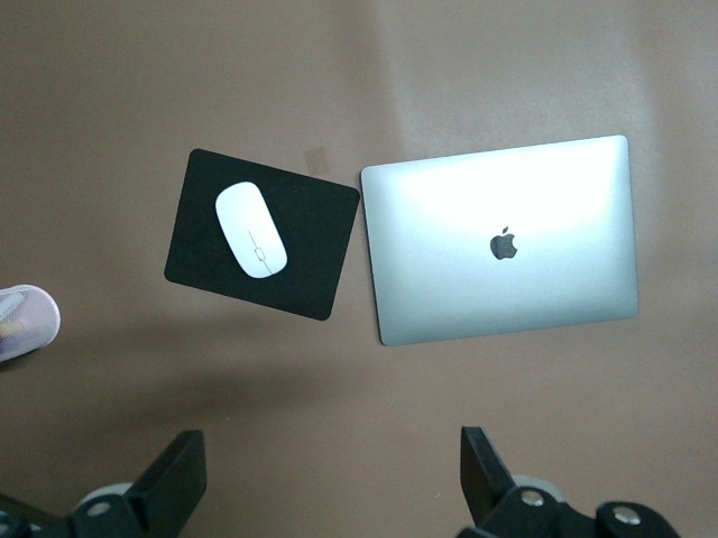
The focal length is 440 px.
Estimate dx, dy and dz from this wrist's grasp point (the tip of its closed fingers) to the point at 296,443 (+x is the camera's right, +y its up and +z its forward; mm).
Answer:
(-72, -150, 378)

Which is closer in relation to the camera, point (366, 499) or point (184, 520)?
point (184, 520)

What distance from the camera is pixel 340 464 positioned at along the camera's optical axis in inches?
21.40

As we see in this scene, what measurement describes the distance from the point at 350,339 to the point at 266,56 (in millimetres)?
343

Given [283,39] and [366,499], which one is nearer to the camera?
[283,39]

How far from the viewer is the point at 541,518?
0.317ft

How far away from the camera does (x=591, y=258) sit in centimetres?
50.0

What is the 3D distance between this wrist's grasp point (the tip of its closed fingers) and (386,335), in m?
0.357

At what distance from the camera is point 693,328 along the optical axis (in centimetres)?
51.1

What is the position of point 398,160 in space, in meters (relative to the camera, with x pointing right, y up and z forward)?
(0.042, 0.131, 0.501)

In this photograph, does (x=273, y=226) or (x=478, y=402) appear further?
(x=478, y=402)

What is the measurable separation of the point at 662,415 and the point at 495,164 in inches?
14.45

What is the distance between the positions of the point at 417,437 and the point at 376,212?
0.922 ft

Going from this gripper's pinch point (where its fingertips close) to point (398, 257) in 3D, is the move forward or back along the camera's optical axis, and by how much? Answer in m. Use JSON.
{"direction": "forward", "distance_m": 0.343}

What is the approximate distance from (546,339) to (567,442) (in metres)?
0.134

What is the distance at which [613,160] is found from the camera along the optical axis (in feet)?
1.602

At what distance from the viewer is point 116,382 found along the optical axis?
1.779 feet

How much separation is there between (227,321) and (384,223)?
0.224 metres

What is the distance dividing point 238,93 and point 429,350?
14.78 inches

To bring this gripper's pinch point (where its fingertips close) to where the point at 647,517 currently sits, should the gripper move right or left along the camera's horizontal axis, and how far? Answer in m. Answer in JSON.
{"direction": "right", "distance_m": 0.072}

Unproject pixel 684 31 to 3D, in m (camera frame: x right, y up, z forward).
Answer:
(0.355, 0.267, 0.476)

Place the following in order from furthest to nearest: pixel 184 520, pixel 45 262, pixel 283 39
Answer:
pixel 45 262
pixel 283 39
pixel 184 520

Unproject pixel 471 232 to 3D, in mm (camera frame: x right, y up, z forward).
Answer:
(126, 48, 501)

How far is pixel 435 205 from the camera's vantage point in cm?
49.9

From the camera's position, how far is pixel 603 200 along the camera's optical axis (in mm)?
493

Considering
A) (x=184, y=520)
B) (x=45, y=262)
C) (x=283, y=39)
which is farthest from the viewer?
(x=45, y=262)

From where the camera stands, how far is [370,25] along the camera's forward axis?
0.487 meters
